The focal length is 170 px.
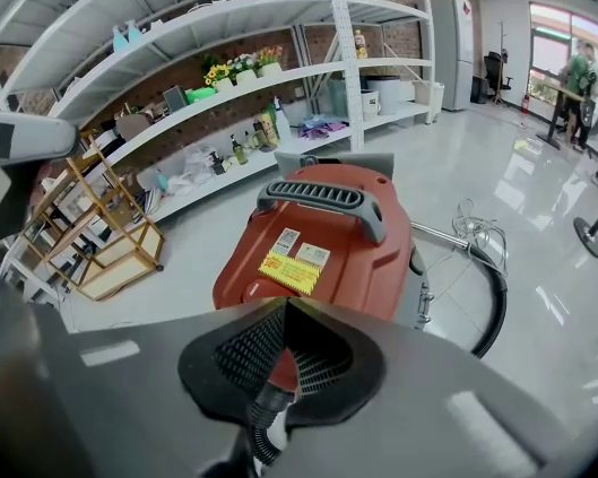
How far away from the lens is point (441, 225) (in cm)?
59.5

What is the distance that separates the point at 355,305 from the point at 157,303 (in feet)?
3.004

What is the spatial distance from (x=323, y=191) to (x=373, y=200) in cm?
4.7

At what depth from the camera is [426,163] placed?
85.7cm

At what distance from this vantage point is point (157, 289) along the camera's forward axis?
0.693 meters

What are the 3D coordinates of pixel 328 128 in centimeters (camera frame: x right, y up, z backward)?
(19.6, 70.4, -95.1)

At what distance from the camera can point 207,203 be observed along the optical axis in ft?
3.453

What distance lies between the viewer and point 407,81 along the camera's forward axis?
139.0 cm

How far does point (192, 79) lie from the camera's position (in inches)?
31.31

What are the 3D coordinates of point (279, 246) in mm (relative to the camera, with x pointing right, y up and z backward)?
(-20, -8, -176)

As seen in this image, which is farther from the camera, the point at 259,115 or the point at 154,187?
the point at 259,115

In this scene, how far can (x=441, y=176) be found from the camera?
0.759 m

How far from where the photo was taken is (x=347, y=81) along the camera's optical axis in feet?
2.415

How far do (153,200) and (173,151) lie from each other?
570 millimetres

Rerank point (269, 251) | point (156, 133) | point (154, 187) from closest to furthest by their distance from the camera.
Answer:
point (269, 251)
point (156, 133)
point (154, 187)

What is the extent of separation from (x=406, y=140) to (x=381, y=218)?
1396mm

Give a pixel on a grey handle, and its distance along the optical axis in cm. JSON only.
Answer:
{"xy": [321, 197], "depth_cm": 15.6}

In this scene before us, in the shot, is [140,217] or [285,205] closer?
[285,205]
